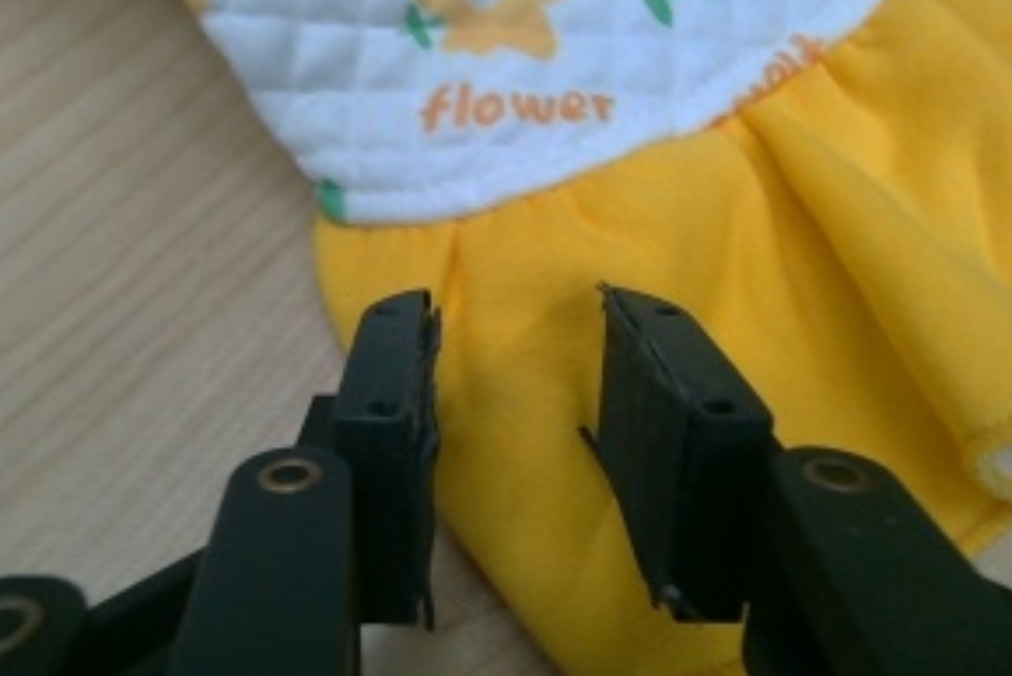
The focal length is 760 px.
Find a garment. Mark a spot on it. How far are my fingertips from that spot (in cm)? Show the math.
Where the fingertips would meet: at (506, 362), depth ≈ 11.4 cm
Garment: at (908, 229), depth ≈ 9.8 cm
Ahead = object depth - fingertip depth = 9.8 - 11.4 = -1.6 cm
Right of the fingertips ≈ 5.1 cm
Down from the fingertips ≈ -1.8 cm
Straight-line distance = sqrt(ahead^2 + right^2 + down^2) = sqrt((-1.6)^2 + 5.1^2 + (-1.8)^2) = 5.6 cm
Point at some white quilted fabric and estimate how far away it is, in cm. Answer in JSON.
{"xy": [474, 40], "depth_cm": 11.2}
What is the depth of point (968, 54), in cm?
12.2
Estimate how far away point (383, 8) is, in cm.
10.8
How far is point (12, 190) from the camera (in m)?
0.135
